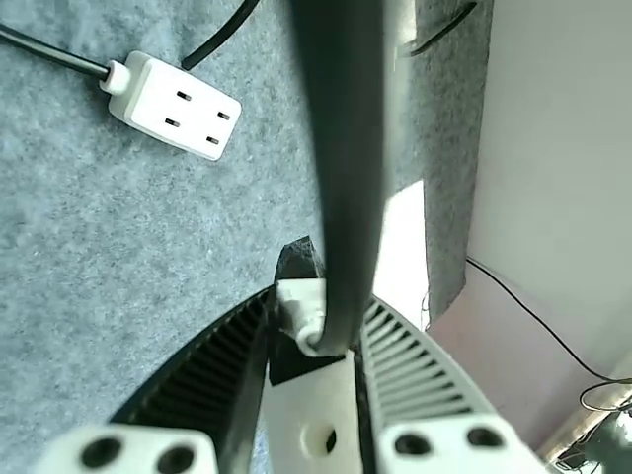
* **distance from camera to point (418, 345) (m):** 0.10
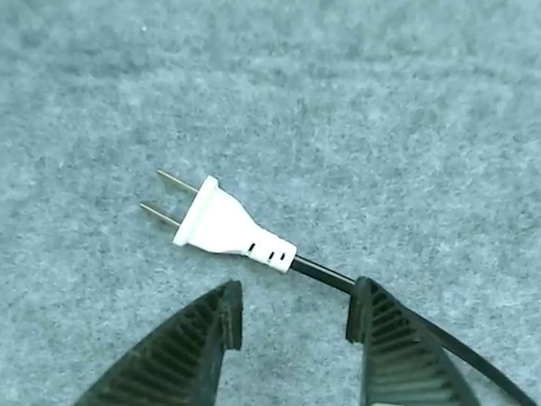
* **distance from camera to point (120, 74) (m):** 0.13
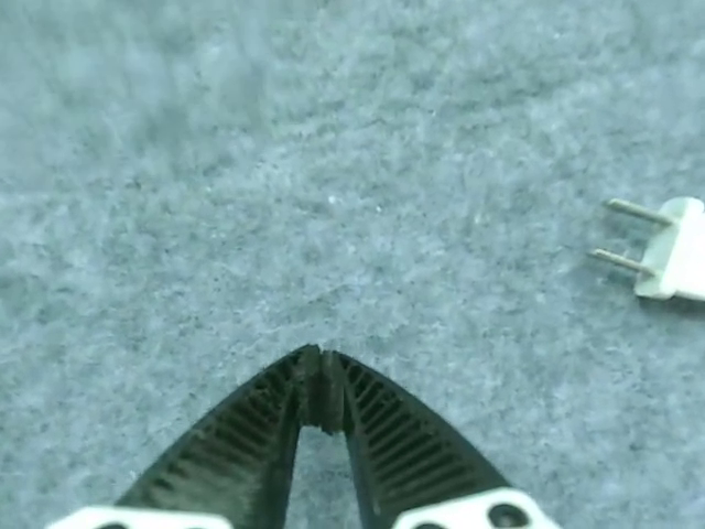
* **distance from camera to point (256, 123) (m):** 0.13
